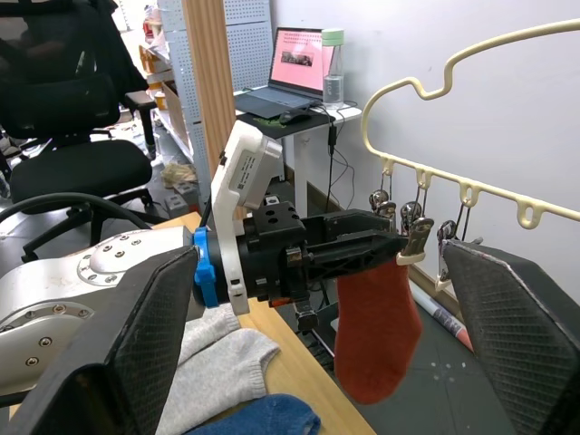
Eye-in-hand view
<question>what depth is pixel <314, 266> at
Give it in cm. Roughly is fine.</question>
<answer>Approximately 23 centimetres.</answer>
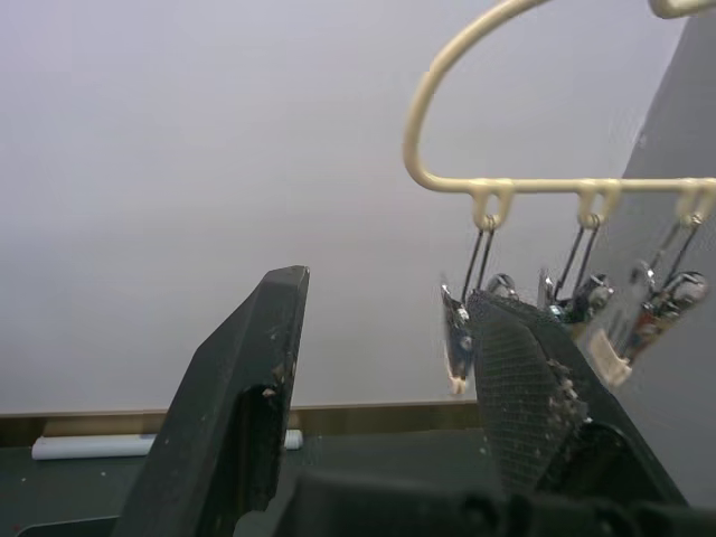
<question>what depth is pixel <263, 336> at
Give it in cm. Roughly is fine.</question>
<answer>Approximately 7 centimetres.</answer>
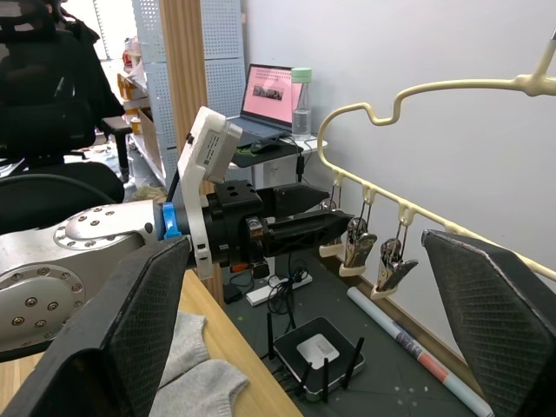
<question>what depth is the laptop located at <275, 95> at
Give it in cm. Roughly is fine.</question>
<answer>Approximately 147 centimetres.</answer>
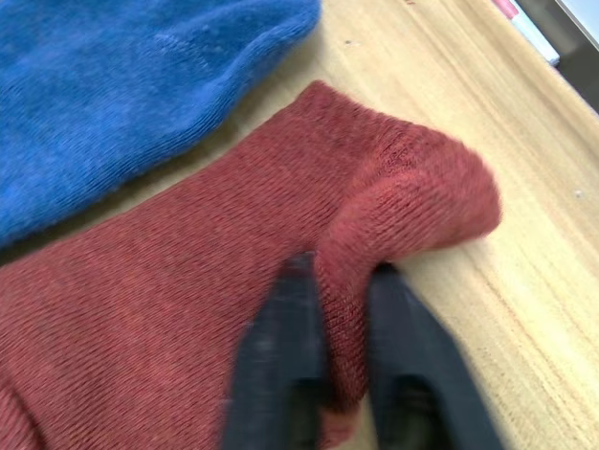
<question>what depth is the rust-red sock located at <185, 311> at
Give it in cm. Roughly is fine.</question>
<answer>Approximately 9 centimetres.</answer>
